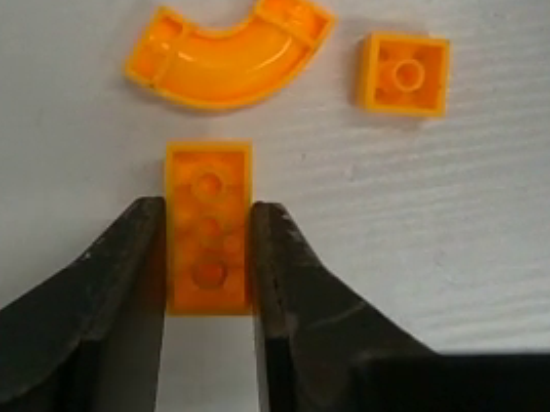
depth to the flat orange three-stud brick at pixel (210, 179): 14.7cm
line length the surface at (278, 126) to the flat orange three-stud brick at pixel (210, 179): 2.6cm
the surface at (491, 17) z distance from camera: 16.8cm
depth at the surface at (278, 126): 16.7cm
